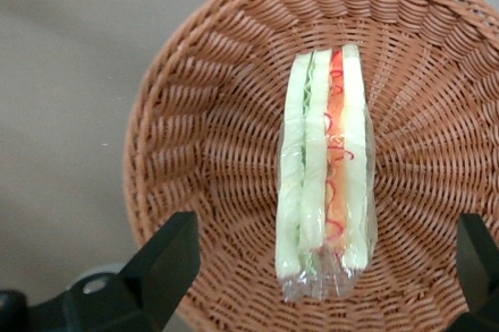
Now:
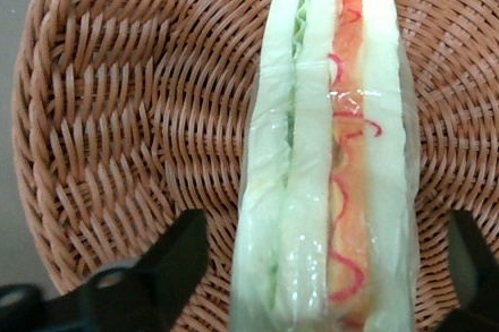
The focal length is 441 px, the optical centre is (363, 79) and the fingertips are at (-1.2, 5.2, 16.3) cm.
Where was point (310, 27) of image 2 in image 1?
[313, 96]
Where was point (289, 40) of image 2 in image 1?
[301, 104]
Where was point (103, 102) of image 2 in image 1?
[177, 140]
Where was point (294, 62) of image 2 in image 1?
[304, 117]
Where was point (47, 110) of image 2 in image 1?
[147, 144]
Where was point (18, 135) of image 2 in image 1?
[128, 159]
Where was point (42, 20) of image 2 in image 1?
[150, 90]
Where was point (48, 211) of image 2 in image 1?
[143, 209]
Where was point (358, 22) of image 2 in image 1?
[342, 94]
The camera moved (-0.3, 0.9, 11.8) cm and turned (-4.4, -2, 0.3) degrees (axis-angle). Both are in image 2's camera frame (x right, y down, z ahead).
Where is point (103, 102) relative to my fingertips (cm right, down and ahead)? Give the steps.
Match in image 1: (177, 140)
Lens distortion: small
With the camera's turn undone = (177, 140) rotated by (4.4, 2, -0.3) degrees = (196, 106)
Parallax in x = 196 - 103 = 93 px
Pixels from centre = 196 - 363 = -167 px
Depth = (focal length * move right - pixels from centre * move ahead) / parallax = (441 * (-0.3) - (-167) * 11.8) / 93 = (-132.3 - (-1970.6)) / 93 = 1838.3 / 93 = 19.8 cm
Right of the camera = (x - centre x) * depth / focal length = (103 - 363) * 19.8 / 441 = -11.7 cm
Down from the camera = (y - centre y) * depth / focal length = (102 - 79) * 19.8 / 441 = 1.0 cm
From the fingertips = (right, down, depth) - fingertips = (-11.7, 1.0, 19.8) - (-1.2, 5.2, 16.3) = (-10.5, -4.2, 3.5) cm
Would closing now pinch that exact spot? no
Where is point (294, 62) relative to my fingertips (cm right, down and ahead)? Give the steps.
Match in image 1: (304, 117)
Lens distortion: small
With the camera's turn undone = (304, 117) rotated by (4.4, 2, -0.3) degrees = (320, 83)
Parallax in x = 320 - 294 = 26 px
Pixels from centre = 320 - 363 = -43 px
Depth = (focal length * move right - pixels from centre * move ahead) / parallax = (441 * (-0.3) - (-43) * 11.8) / 26 = (-132.3 - (-507.4)) / 26 = 375.1 / 26 = 14.4 cm
Right of the camera = (x - centre x) * depth / focal length = (294 - 363) * 14.4 / 441 = -2.3 cm
Down from the camera = (y - centre y) * depth / focal length = (62 - 79) * 14.4 / 441 = -0.6 cm
From the fingertips = (right, down, depth) - fingertips = (-2.3, -0.6, 14.4) - (-1.2, 5.2, 16.3) = (-1.1, -5.8, -1.9) cm
Would closing now pinch that exact spot? no
